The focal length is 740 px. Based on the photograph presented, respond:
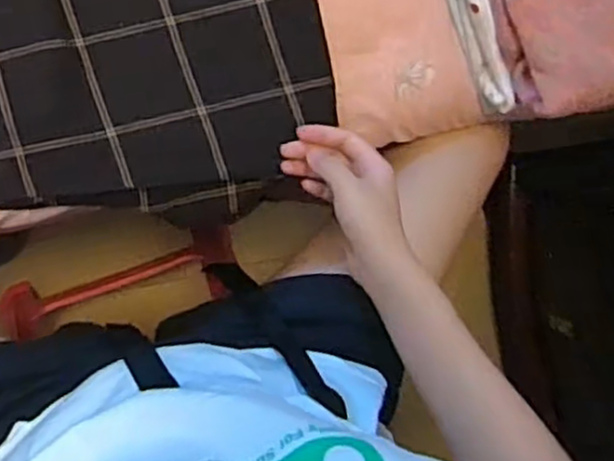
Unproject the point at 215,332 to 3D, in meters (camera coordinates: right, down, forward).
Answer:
(-0.076, 0.082, 0.607)

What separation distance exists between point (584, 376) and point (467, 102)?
1.881ft

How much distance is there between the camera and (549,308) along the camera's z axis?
1.140 m

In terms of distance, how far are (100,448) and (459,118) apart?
17.24 inches

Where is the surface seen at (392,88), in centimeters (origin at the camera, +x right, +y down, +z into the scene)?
(7.4, -12.7, 66.8)

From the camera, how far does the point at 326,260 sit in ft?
2.211

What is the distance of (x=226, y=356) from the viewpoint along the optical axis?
556 millimetres

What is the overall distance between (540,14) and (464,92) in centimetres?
10.5

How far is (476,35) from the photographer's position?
65.0 cm

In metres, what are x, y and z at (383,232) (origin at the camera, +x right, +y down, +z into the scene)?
(0.052, 0.000, 0.542)

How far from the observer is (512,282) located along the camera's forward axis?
1.197 m

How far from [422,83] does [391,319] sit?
236 mm

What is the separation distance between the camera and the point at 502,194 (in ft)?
3.905

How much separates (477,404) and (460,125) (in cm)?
28.7

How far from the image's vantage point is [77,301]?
3.084ft

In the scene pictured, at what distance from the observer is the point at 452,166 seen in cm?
73.0

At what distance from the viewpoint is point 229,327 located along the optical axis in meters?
0.611
